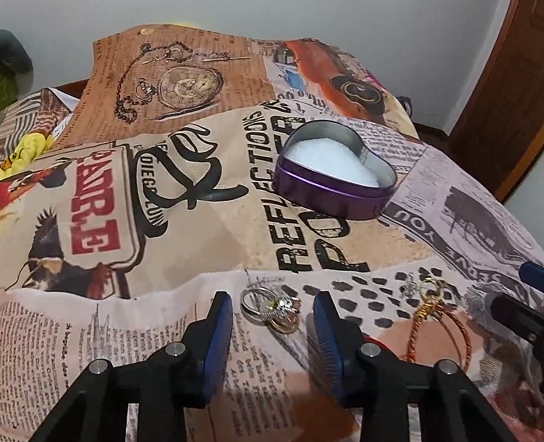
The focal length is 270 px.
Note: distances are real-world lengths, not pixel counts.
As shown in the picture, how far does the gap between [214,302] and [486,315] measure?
0.188 metres

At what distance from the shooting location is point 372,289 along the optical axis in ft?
0.509

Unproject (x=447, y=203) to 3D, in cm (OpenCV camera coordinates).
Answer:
(19.0, -2.1, 24.2)

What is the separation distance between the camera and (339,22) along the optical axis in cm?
111.7

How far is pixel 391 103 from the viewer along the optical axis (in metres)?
0.610

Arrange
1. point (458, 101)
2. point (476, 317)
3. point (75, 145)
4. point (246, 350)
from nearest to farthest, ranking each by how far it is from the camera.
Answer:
point (246, 350)
point (476, 317)
point (75, 145)
point (458, 101)

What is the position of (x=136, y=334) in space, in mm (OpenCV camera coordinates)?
(-72, 59, 118)

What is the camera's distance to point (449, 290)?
164 millimetres

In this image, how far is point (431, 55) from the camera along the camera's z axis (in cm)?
129.2

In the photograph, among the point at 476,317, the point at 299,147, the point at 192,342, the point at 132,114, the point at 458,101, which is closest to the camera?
the point at 192,342

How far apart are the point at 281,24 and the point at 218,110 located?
3.567 ft

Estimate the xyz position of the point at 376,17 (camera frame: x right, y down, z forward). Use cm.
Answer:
(58.9, -116.8, 109.2)

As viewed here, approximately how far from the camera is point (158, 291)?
14.1 centimetres

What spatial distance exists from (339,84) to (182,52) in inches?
15.20

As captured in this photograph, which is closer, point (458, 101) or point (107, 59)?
point (107, 59)

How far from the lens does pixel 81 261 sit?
0.141m

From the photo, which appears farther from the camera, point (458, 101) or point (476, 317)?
point (458, 101)

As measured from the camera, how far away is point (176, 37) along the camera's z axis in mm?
456

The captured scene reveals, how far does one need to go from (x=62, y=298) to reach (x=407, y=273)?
231 millimetres

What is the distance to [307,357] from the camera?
11.5cm

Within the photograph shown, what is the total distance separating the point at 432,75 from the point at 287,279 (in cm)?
201.8

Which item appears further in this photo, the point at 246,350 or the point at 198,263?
the point at 198,263

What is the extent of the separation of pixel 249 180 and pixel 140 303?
12.5 centimetres
